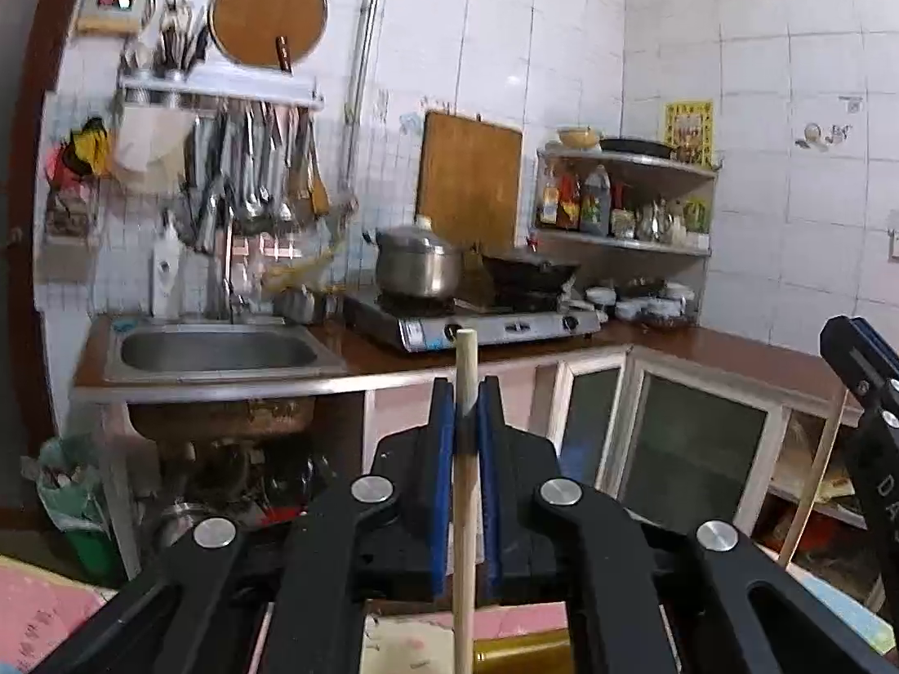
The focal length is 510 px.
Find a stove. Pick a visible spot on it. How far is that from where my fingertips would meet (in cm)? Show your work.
Where the fingertips would meet: pixel (463, 401), depth ≈ 13.1 cm
Stove: pixel (412, 326), depth ≈ 116.2 cm
Forward = object depth - fingertip depth = 116.2 - 13.1 = 103.1 cm
Right of the fingertips ≈ -11.8 cm
Down from the fingertips ≈ 9.7 cm
Distance = √(forward² + right² + down²) = √(103.1² + (-11.8)² + 9.7²) = 104.2 cm
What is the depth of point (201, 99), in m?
1.17
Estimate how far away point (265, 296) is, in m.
1.38
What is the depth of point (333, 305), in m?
1.44
